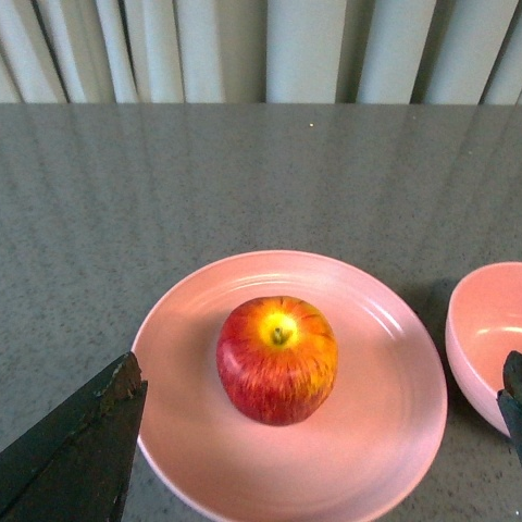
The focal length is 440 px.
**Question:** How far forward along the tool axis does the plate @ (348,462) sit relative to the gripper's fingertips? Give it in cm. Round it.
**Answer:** Around 8 cm

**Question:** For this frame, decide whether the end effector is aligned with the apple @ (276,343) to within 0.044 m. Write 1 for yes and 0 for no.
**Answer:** 0

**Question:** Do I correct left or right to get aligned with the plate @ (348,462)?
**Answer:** Right

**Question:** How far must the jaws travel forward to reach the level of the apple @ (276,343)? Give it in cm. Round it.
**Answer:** Around 10 cm

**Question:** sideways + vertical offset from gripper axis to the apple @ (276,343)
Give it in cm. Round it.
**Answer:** 1 cm left; 8 cm down

